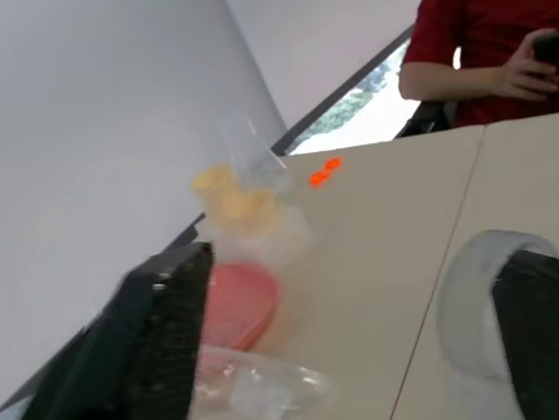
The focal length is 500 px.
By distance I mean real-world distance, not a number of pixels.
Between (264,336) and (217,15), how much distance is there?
713 mm

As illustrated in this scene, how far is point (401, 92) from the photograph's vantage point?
1.136 meters

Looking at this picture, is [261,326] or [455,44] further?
[455,44]

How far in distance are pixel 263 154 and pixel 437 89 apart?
514 millimetres

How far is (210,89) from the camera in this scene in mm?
958

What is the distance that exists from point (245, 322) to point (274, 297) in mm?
37

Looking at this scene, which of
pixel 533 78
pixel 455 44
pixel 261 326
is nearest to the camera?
pixel 261 326

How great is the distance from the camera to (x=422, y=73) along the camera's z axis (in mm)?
1081

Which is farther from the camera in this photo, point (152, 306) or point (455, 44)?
point (455, 44)

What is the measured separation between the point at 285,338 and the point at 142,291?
411 millimetres

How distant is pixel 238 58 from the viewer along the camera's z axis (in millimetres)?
1017

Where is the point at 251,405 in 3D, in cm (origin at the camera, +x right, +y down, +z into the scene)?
(-2.2, 15.4, 38.7)

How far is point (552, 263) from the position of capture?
3.32 inches

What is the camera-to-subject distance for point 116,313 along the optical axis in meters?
0.072

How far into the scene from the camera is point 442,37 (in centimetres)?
108.4

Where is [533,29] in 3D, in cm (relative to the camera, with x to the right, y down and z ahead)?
(50.5, -36.0, 96.4)

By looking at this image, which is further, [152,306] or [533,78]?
[533,78]

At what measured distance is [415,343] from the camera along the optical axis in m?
0.403

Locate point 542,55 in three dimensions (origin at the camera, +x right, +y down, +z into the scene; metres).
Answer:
(0.459, -0.270, 0.845)

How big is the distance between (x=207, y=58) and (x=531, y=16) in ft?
2.114

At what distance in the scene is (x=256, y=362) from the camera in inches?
15.46

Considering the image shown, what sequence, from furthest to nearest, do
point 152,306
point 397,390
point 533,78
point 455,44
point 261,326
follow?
point 455,44 > point 533,78 > point 261,326 > point 397,390 > point 152,306

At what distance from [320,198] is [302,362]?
0.287 m
